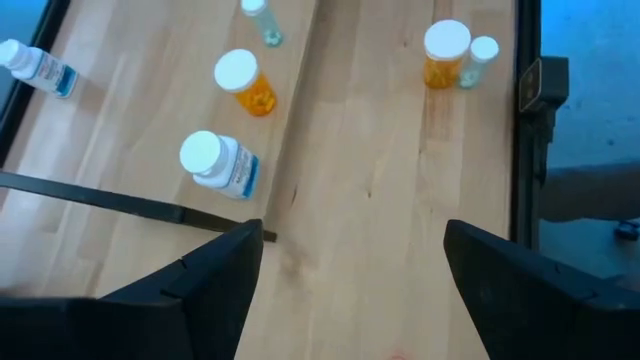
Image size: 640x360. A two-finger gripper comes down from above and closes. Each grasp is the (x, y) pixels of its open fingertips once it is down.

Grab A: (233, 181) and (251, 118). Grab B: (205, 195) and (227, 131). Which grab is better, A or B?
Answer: B

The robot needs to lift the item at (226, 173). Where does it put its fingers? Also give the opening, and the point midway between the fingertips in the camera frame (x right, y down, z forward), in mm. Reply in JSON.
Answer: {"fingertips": [[196, 195], [240, 130]], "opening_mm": 74, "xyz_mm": [-99, -20, 307]}

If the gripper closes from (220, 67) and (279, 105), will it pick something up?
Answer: Yes

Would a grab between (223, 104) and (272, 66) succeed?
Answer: Yes

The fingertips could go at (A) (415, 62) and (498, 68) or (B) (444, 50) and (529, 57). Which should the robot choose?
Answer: A

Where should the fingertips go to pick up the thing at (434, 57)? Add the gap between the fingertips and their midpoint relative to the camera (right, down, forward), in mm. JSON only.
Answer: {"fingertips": [[415, 57], [499, 64]], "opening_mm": 87, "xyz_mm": [146, -134, 351]}

